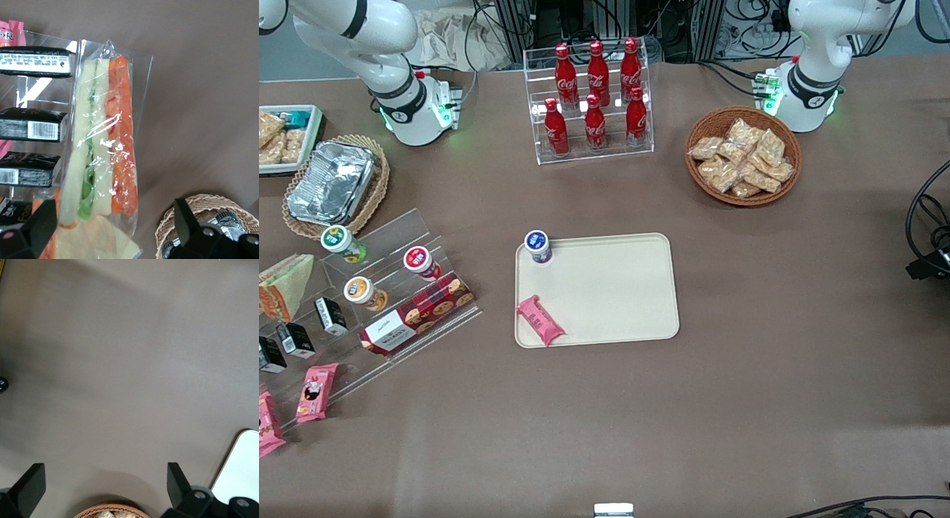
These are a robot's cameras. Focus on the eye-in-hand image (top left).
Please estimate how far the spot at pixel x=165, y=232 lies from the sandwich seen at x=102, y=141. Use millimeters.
307 mm
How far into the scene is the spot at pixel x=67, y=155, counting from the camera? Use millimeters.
378 mm
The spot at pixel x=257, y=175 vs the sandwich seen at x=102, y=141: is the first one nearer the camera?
no
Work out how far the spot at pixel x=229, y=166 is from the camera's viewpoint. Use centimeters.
43.2 cm
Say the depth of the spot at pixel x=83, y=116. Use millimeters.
177 mm
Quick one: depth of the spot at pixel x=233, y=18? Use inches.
13.6 in
